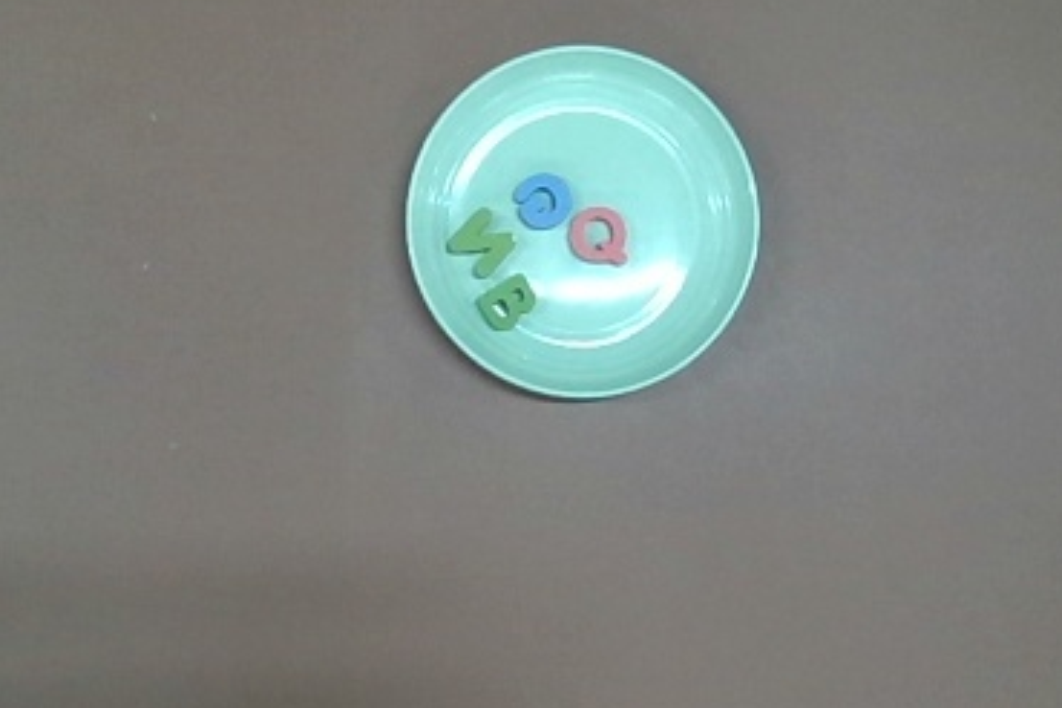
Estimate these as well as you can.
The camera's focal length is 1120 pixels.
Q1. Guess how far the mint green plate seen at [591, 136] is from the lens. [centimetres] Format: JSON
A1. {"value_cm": 63.9}

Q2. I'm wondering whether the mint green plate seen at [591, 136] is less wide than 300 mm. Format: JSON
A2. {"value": true}

